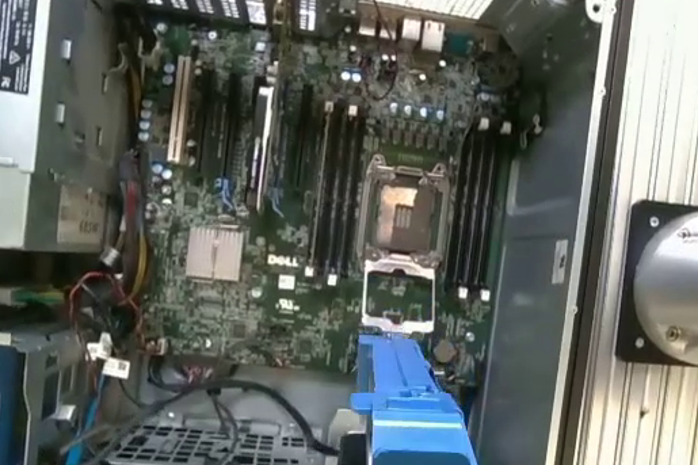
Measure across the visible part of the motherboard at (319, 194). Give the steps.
True size ≈ 28.9 cm
Edge pixels: (303, 368), (335, 38)
Size in the image = √((335 − 303)² + (368 − 38)²) = 332 px
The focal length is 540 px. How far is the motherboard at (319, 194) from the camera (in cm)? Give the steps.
Distance from the camera = focal length × true size / size in the image = 540 × 28.9 / 332 = 47.0 cm
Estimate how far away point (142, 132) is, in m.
0.440
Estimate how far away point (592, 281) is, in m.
0.347
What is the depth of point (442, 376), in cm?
48.4
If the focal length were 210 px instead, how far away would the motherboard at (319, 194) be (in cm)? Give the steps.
Distance from the camera = focal length × true size / size in the image = 210 × 28.9 / 332 = 18.3 cm
